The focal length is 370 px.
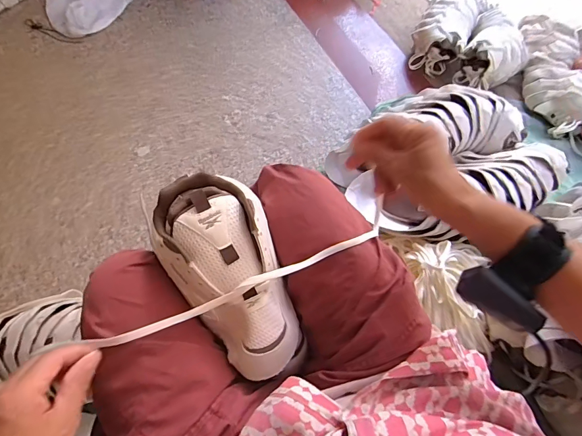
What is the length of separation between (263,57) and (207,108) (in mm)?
260

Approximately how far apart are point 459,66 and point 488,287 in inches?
39.06

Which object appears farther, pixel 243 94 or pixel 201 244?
pixel 243 94

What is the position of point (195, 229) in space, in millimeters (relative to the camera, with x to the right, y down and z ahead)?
(-99, 11, 384)

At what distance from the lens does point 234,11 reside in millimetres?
1259

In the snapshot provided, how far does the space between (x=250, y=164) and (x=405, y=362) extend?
73.6 cm

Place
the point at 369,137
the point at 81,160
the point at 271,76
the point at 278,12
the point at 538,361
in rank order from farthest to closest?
the point at 278,12, the point at 271,76, the point at 81,160, the point at 538,361, the point at 369,137

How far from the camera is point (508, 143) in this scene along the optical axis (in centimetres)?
89.7

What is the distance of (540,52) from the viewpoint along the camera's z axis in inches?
44.29

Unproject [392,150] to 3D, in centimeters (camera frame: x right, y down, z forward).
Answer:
(10.2, -6.8, 36.1)

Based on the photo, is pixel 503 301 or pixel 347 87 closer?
pixel 503 301

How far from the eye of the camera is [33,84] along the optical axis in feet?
3.786

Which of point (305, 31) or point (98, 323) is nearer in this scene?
point (98, 323)

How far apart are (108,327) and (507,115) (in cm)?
94.1

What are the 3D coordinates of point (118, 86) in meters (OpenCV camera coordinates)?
(-0.524, -0.404, 1.119)

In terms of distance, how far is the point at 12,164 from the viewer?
103.2 cm

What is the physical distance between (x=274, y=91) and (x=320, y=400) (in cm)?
94.7

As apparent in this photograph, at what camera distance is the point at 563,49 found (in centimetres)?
112.7

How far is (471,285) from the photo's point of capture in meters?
0.325

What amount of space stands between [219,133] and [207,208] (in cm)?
70.6

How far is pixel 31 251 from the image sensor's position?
3.035 ft

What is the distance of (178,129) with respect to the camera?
106.0 cm

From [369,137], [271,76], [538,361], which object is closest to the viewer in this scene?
[369,137]
